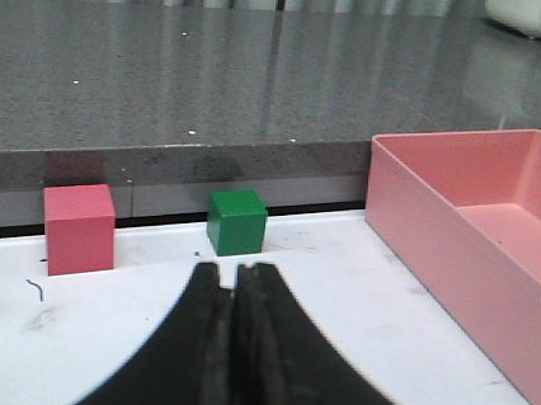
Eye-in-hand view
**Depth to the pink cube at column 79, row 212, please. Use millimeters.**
Its depth is about 560 mm.

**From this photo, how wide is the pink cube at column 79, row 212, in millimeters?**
Somewhere near 58 mm.

